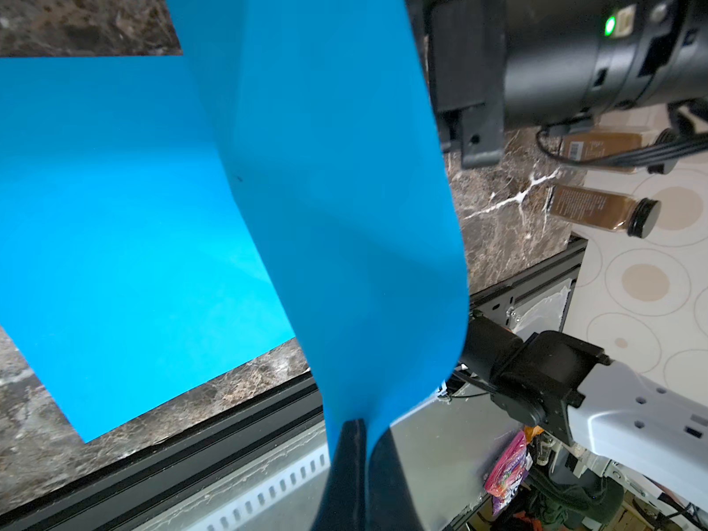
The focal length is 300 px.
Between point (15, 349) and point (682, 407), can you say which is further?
point (682, 407)

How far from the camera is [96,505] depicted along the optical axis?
0.213 metres

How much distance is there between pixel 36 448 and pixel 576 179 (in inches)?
23.06

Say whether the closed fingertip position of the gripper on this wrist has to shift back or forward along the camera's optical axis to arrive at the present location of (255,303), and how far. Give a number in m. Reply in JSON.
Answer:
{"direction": "forward", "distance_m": 0.131}

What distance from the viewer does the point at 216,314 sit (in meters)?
0.213

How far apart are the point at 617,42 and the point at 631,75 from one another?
0.036 feet

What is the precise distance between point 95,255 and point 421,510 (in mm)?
587

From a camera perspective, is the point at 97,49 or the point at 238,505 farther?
the point at 238,505

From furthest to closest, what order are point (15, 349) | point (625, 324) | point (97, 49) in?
point (625, 324) → point (15, 349) → point (97, 49)

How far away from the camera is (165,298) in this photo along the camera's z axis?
0.193 m

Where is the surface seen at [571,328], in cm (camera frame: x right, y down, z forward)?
(43.2, 11.8, 57.4)

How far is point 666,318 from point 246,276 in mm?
615

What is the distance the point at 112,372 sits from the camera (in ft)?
0.628

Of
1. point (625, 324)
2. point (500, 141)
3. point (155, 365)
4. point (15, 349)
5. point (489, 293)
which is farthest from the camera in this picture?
point (625, 324)

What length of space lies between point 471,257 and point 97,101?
0.338m

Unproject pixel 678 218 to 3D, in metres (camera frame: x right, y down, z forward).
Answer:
(0.466, -0.063, 0.410)

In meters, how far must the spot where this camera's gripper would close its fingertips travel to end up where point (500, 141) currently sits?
0.099

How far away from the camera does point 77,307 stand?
0.561 feet

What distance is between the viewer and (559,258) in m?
0.472

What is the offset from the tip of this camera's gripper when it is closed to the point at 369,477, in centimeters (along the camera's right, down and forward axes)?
(0.0, -0.4, -2.6)

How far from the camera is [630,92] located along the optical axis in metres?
0.095

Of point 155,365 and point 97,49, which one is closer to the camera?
point 97,49

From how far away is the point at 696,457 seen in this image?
0.195 metres

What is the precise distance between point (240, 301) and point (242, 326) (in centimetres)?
2.0

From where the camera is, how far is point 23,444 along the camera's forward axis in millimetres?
180

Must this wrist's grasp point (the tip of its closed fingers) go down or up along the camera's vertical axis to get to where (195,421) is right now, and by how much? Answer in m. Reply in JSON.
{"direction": "down", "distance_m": 0.062}

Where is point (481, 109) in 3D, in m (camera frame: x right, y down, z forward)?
(0.039, -0.045, 0.090)
